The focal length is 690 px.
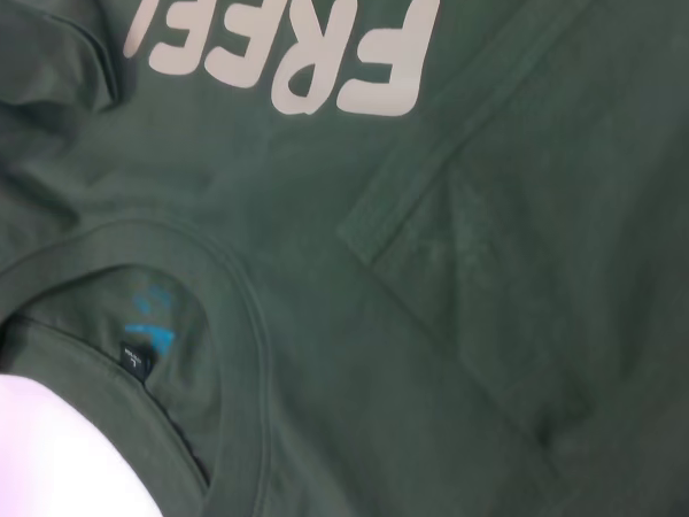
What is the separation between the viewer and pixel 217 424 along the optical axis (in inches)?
11.53

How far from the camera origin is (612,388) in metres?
0.20

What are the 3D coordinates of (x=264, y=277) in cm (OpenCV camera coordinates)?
(-3.2, 0.8, 28.2)

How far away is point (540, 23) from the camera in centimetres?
22.8

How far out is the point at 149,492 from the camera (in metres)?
0.31

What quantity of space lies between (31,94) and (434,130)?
250 millimetres

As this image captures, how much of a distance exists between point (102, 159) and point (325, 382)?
17.5cm

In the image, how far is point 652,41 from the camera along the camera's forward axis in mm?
206

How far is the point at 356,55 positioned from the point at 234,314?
0.12 meters

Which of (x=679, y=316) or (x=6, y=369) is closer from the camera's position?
(x=679, y=316)

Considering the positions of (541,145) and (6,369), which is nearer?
(541,145)

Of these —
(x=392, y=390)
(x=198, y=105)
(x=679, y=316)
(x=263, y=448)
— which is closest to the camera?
(x=679, y=316)

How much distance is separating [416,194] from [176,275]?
0.12 m

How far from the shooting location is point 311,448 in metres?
0.26

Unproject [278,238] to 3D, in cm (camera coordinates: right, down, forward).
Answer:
(-2.7, -0.8, 28.1)

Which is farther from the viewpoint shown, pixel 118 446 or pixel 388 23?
pixel 118 446

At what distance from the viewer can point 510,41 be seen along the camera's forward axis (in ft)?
0.77

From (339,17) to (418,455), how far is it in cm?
17.0

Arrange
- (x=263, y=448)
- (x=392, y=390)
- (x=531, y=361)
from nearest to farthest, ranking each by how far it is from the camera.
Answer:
1. (x=531, y=361)
2. (x=392, y=390)
3. (x=263, y=448)

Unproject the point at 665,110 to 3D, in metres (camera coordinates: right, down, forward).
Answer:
(0.092, -0.043, 0.201)

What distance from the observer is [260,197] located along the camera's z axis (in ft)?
0.95

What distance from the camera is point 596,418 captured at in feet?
0.66

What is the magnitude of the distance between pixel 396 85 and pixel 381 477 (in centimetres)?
14.1
